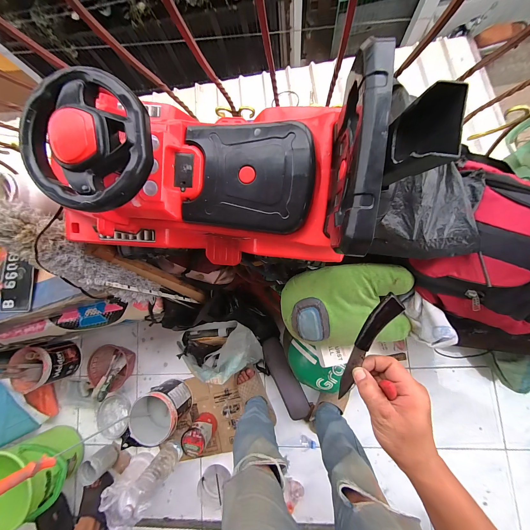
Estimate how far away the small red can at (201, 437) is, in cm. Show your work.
Edge pixels: (211, 413), (185, 455)
Physical size ≈ 20.2 cm
Size in the image = sqrt((211 - 185)^2 + (455 - 413)^2) = 49 px
Focal length ≈ 240 px
Distance from the camera = focal length * physical size / size in the image = 240 * 20.2 / 49 = 98.9 cm
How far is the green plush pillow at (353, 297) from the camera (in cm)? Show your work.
Edge pixels: (281, 292), (410, 292)
Physical size ≈ 31.6 cm
Size in the image = 410 - 281 = 129 px
Distance from the camera = focal length * physical size / size in the image = 240 * 31.6 / 129 = 58.8 cm
